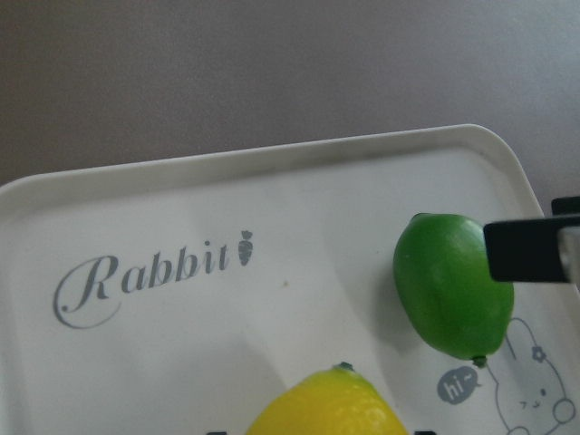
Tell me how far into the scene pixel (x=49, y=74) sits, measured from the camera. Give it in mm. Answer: Roughly 195 mm
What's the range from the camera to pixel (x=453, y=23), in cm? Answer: Roughly 32.4 cm
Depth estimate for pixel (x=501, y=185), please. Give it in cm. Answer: Roughly 28.1 cm
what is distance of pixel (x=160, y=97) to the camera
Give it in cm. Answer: Roughly 21.2 cm
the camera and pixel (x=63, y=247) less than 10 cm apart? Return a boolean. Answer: False
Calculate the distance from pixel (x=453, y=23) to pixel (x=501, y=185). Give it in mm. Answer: Roughly 137 mm
